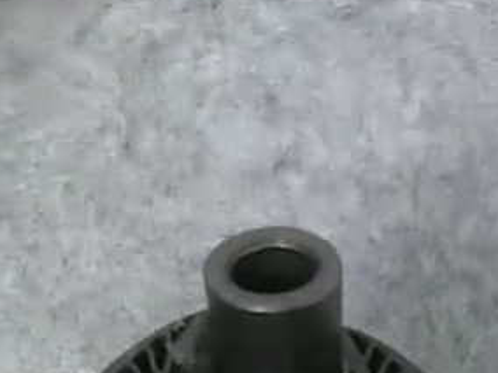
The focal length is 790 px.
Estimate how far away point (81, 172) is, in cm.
25.7
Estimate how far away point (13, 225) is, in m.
0.247
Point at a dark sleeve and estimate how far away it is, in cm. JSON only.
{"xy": [274, 344], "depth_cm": 11.2}
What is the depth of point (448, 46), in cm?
29.4
